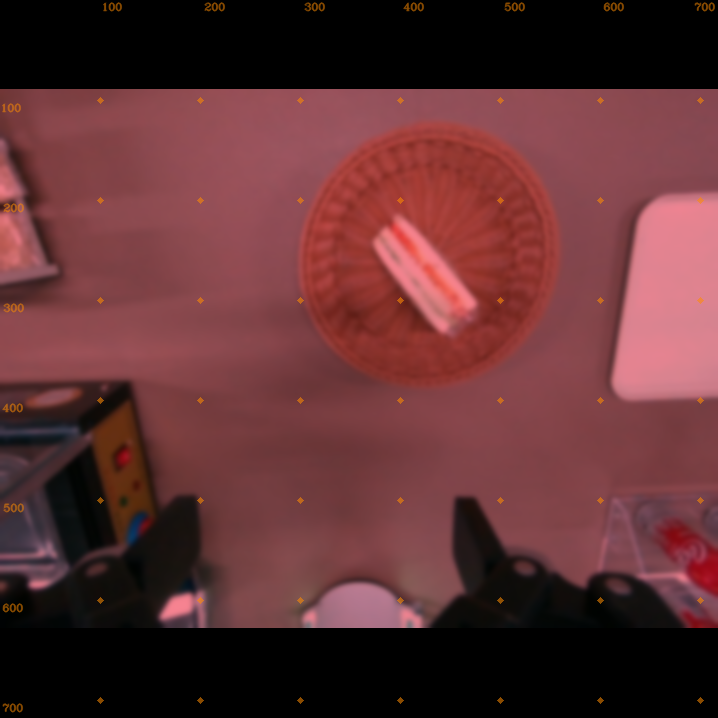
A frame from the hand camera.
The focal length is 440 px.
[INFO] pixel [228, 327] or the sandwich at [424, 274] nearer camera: The sandwich at [424, 274].
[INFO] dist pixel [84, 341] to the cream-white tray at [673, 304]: 31 inches.
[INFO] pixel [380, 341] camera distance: 22 inches.
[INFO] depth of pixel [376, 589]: 27 inches.
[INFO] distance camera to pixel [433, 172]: 20 inches.
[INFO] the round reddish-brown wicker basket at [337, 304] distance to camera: 21 inches.
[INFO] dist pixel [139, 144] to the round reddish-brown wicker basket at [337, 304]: 12 inches.
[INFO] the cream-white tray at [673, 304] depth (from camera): 22 inches.
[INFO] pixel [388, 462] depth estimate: 25 inches.
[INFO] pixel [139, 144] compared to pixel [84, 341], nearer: Pixel [139, 144].
